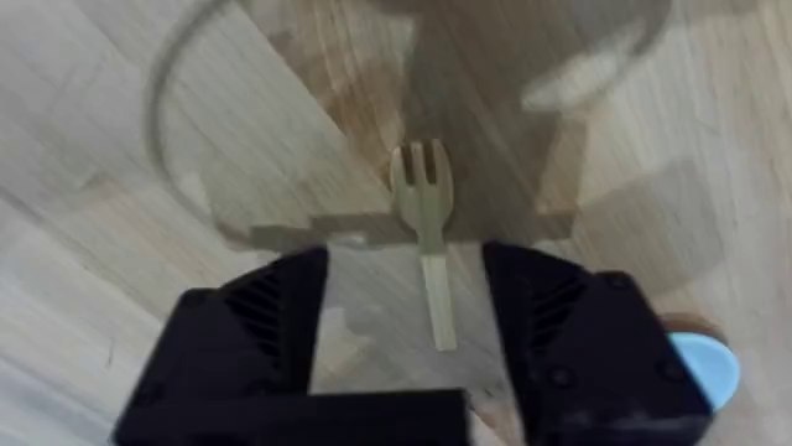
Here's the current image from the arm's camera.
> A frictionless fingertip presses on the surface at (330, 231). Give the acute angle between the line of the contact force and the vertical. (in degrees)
0
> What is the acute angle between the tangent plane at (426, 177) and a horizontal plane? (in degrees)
6
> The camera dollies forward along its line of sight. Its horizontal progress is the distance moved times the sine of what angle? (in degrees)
31
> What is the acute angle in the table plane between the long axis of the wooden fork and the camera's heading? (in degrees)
13
